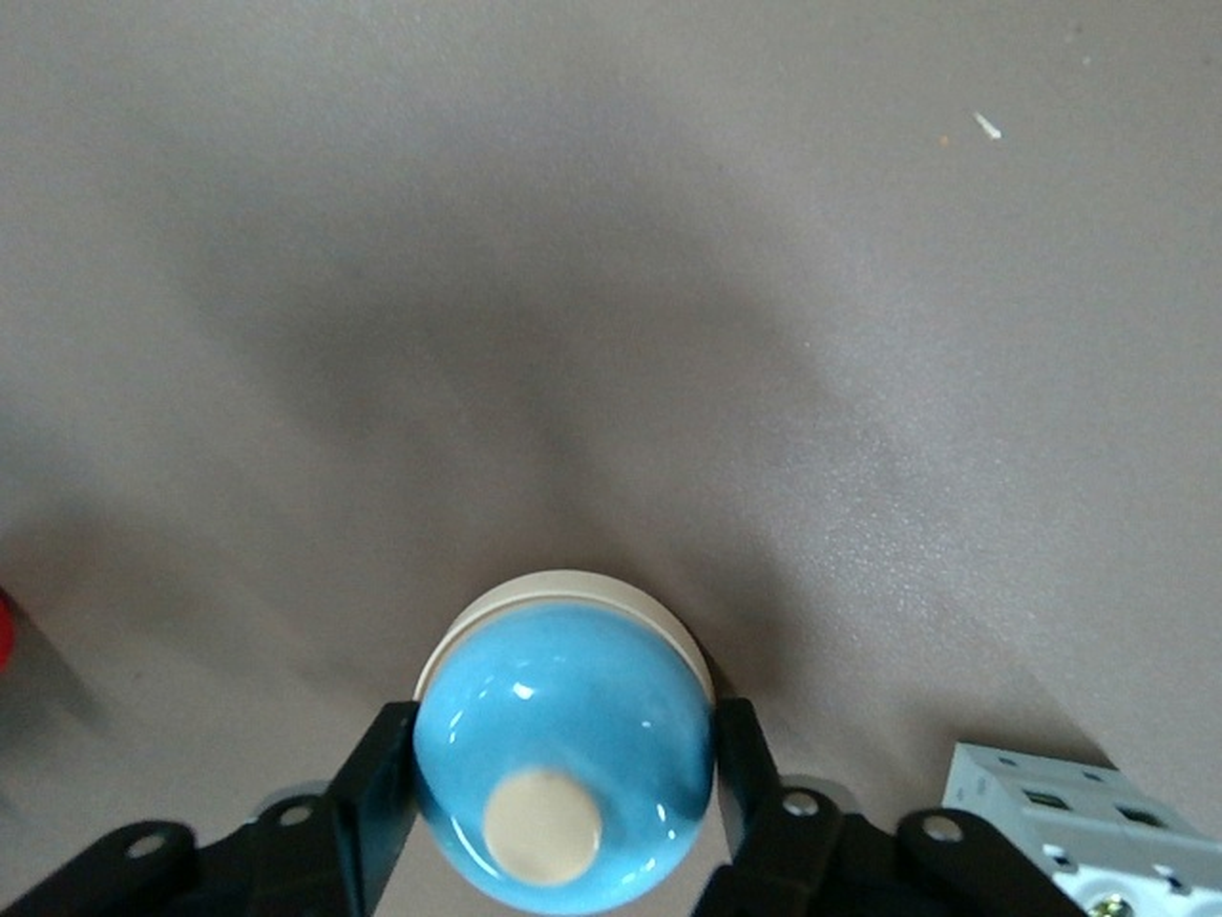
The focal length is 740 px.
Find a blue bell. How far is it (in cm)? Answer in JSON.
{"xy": [562, 763], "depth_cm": 12.2}
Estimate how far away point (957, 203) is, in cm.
14.3
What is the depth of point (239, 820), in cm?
17.3
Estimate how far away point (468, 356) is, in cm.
15.4
